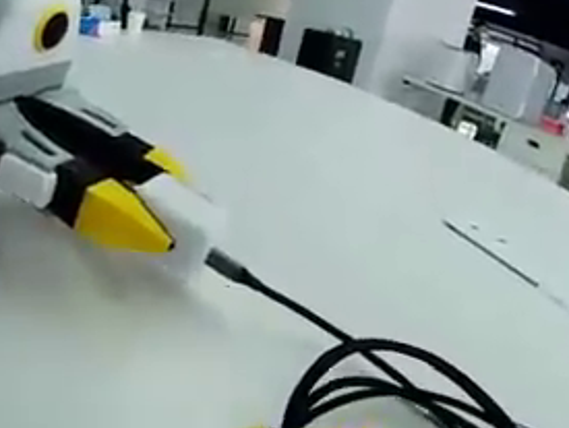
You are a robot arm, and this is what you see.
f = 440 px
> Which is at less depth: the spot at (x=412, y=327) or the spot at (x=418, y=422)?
The spot at (x=418, y=422).
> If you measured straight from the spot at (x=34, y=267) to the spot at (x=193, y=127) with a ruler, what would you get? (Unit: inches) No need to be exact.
14 inches.
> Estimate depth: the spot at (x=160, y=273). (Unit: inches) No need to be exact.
10 inches.
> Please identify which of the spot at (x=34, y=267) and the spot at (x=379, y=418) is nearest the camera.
The spot at (x=379, y=418).
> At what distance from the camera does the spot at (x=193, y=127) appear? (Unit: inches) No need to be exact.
22 inches.
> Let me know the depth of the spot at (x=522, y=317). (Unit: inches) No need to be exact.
12 inches.
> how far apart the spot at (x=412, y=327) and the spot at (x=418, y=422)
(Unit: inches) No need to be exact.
3 inches.
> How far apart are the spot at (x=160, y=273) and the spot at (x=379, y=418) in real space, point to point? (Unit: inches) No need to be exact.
6 inches.
